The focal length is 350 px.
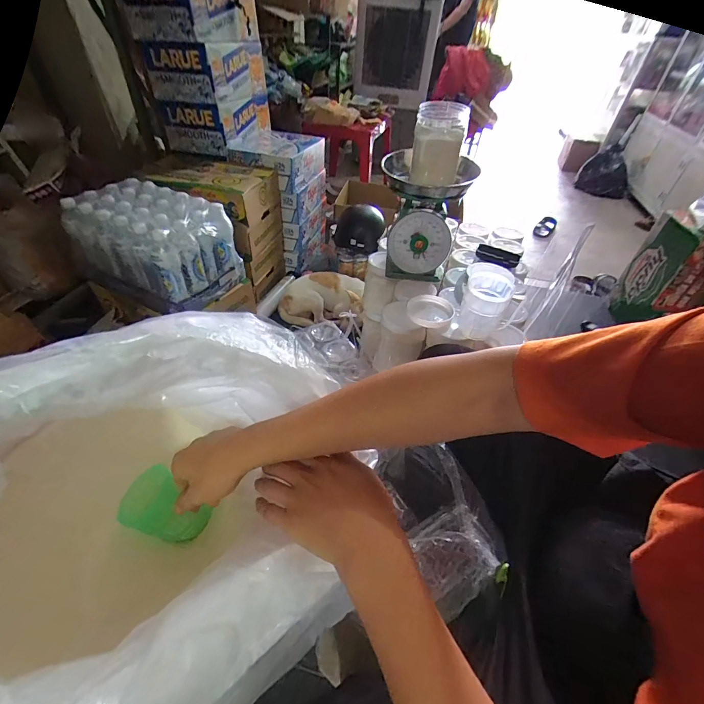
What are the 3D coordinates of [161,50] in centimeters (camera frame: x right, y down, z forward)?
(-58.7, -93.1, 106.9)

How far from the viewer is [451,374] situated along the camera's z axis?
0.298 m

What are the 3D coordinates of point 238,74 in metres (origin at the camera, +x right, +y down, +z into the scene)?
(-0.395, -0.967, 1.209)

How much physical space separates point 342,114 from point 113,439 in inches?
90.36

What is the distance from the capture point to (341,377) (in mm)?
934

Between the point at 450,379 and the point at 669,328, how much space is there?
0.144m

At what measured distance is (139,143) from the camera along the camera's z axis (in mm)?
1503

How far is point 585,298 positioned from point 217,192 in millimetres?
1665

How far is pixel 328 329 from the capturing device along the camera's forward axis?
1089 millimetres

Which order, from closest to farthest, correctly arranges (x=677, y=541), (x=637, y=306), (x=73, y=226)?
1. (x=677, y=541)
2. (x=73, y=226)
3. (x=637, y=306)

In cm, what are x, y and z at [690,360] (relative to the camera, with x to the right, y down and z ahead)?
(19.7, 0.5, 20.1)

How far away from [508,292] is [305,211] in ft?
3.296

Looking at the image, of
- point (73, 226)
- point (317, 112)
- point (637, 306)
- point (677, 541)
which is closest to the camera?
point (677, 541)

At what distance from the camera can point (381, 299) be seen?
88.2 centimetres

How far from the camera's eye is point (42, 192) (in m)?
1.034

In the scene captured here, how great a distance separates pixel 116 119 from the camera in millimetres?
1438

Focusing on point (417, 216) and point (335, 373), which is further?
point (335, 373)

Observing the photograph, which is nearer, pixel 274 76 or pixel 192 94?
pixel 192 94

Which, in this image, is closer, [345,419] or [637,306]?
[345,419]

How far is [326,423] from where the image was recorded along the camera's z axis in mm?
320

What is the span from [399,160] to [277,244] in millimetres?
780

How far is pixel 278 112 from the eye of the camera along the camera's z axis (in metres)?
2.198

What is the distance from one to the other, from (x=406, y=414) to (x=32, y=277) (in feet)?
4.287
